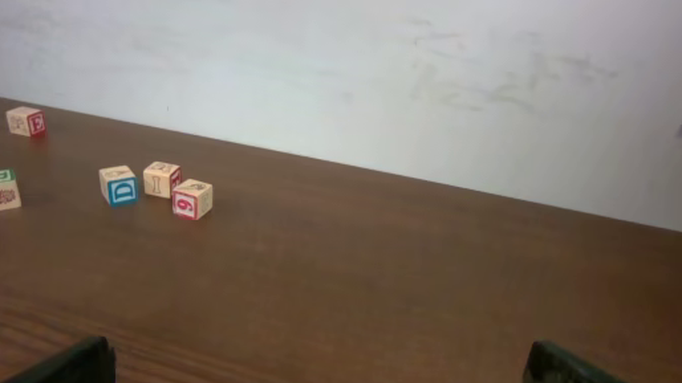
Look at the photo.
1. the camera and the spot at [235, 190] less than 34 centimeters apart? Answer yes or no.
No.
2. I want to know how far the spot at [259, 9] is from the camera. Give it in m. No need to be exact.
It's about 0.57 meters away.
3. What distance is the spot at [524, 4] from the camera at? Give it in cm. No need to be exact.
Its depth is about 52 centimeters.
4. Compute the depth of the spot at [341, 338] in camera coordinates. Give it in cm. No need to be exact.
Depth: 34 centimeters.
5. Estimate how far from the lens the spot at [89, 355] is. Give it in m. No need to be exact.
I'd say 0.08 meters.
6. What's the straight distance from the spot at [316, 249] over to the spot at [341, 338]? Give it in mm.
Looks like 120 millimeters.
